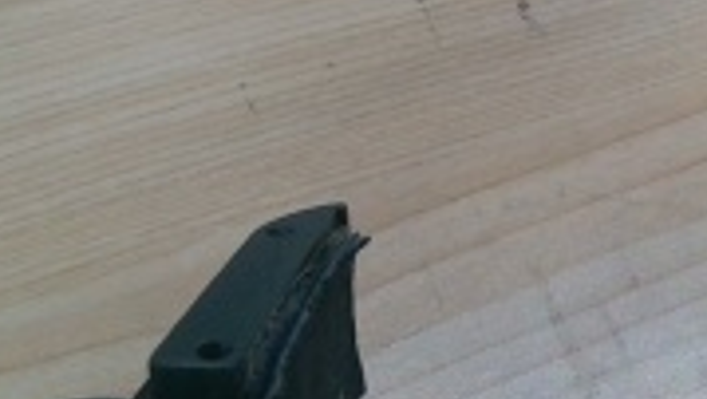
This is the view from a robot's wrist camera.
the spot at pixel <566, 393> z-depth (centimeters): 14.4
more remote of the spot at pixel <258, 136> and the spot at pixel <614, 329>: spot at pixel <258, 136>
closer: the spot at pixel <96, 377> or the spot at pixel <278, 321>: spot at pixel <278, 321>
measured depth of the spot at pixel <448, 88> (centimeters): 18.2
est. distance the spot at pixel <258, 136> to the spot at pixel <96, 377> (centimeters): 5.6
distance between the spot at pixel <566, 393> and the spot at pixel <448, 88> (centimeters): 7.0
